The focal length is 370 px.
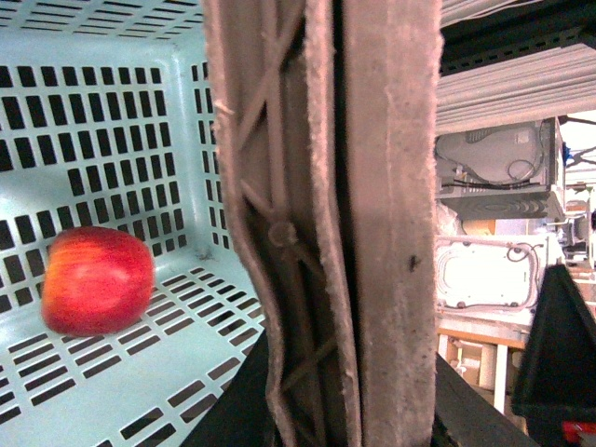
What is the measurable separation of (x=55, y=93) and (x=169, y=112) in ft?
0.285

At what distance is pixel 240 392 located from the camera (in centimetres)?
7.7

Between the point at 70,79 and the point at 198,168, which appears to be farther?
the point at 198,168

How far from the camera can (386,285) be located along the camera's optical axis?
0.076m

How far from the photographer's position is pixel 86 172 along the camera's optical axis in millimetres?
296

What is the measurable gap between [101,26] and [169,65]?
0.075 metres

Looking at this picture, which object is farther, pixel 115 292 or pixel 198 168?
pixel 198 168

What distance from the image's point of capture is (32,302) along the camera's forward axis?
29.1cm

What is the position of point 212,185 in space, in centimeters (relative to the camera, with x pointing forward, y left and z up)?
(34.1, 7.7, 3.8)

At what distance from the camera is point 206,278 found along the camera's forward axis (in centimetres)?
35.2

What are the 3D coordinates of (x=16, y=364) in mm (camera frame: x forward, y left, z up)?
(269, 205, -100)

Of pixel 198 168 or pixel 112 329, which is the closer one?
pixel 112 329

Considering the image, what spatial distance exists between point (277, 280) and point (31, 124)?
27.7 centimetres

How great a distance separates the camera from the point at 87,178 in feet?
0.975

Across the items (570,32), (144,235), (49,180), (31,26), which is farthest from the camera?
(570,32)

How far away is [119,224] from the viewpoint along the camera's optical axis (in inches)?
12.73

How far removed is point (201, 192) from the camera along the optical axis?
1.162ft

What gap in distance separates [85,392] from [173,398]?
0.205 feet

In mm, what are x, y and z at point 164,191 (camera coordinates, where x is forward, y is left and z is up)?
(344, 123, 34)

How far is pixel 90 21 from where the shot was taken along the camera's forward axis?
23.8 centimetres

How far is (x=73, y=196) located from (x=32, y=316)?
0.327ft

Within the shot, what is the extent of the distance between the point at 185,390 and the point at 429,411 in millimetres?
210

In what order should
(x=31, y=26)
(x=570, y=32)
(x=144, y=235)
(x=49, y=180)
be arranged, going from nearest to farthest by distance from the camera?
(x=31, y=26), (x=49, y=180), (x=144, y=235), (x=570, y=32)
